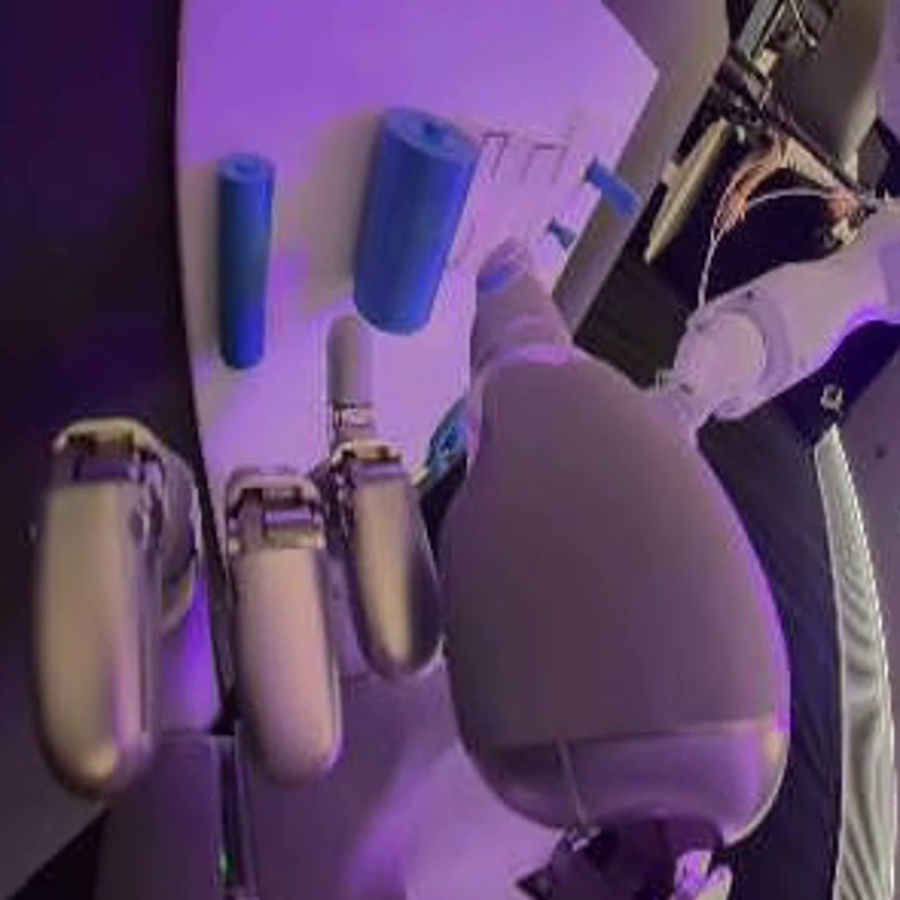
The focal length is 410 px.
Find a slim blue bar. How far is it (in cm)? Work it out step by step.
Pixel: (245, 251)
Edges: (237, 367), (246, 157)
Apparent size = sqrt((246 - 237)^2 + (367 - 157)^2) = 210 px
Actual size: about 4.7 cm
Distance = focal length * actual size / apparent size = 410 * 4.7 / 210 = 9.2 cm
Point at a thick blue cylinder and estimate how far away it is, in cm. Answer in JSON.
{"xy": [413, 215], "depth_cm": 12.2}
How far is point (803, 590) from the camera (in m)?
1.43
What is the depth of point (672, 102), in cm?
39.8
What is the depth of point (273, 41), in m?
0.08
